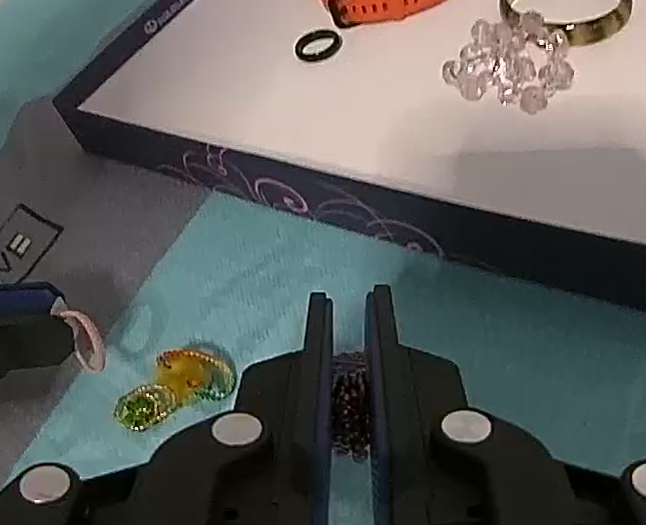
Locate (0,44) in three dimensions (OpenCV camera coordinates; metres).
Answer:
(-0.265, -0.166, 0.426)

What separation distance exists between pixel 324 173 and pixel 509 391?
0.280 feet

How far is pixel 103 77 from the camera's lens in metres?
0.29

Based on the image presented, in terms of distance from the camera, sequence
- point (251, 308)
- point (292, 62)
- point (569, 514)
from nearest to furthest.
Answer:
point (569, 514) → point (251, 308) → point (292, 62)

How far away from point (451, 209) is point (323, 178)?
0.04m

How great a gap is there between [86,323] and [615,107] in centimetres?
20.1

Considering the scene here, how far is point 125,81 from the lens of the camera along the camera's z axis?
296 millimetres

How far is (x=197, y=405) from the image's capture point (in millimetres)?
186

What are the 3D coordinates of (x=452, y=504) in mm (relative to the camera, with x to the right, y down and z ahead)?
(16, 32, 75)

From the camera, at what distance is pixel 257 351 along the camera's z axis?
0.19m

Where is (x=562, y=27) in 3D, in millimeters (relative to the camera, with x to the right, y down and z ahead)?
(98, -93, 223)

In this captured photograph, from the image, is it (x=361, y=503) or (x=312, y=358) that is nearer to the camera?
(x=312, y=358)

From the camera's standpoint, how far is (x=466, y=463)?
78 mm

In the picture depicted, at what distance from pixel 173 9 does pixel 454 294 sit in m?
0.23

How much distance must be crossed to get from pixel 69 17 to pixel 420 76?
1.011 ft

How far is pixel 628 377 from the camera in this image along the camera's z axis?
15.0 cm

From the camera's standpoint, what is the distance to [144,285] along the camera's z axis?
227 millimetres

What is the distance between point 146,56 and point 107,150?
63 mm

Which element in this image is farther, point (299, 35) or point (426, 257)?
point (299, 35)

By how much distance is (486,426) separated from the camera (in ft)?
0.27

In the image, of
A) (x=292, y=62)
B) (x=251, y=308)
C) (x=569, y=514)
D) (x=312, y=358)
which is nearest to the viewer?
(x=569, y=514)

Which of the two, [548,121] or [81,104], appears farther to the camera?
[81,104]

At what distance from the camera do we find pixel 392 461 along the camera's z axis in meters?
0.08
